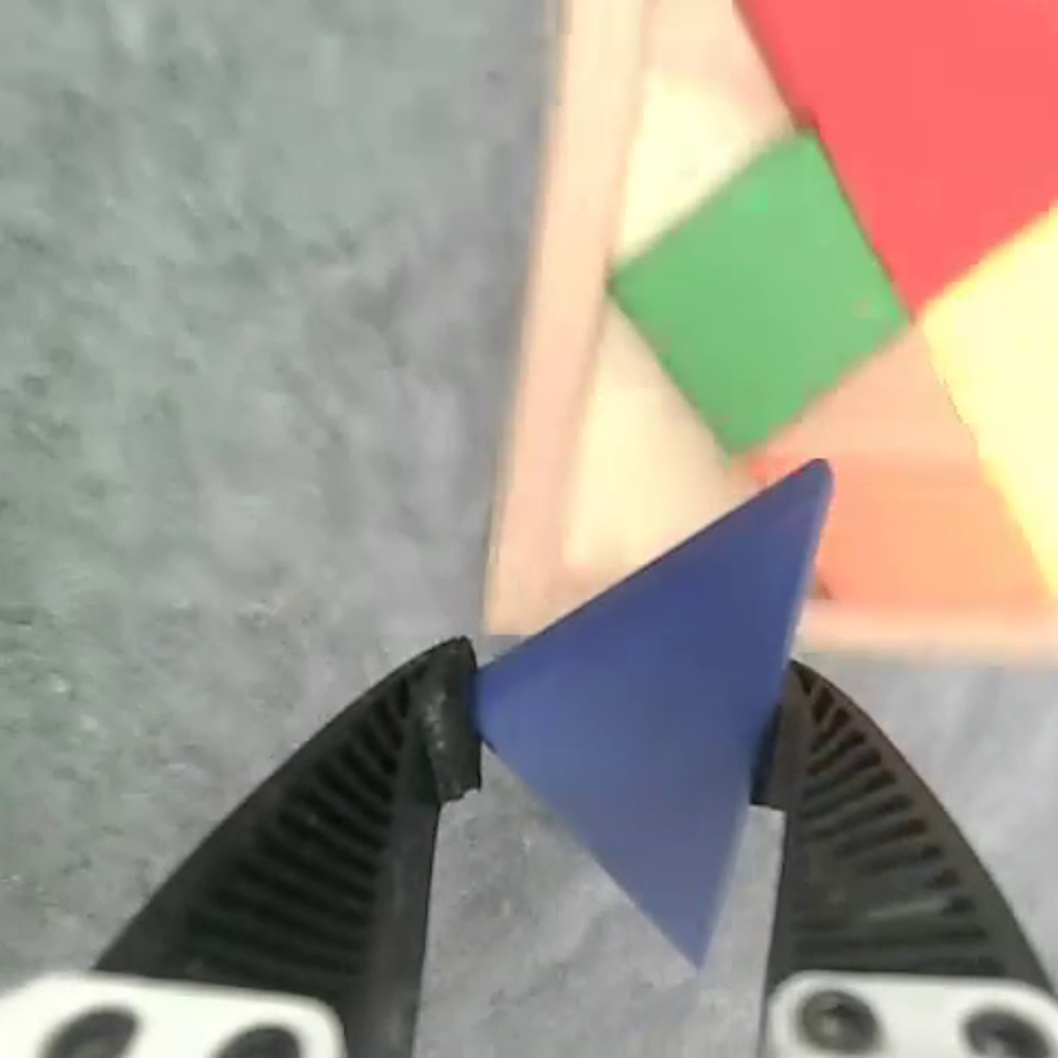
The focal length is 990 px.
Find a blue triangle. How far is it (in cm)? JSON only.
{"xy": [657, 686], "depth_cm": 12.0}
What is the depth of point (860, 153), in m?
0.150
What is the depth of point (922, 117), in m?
0.149
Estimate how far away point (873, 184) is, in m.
0.152
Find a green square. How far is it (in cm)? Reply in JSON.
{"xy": [765, 289], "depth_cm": 15.4}
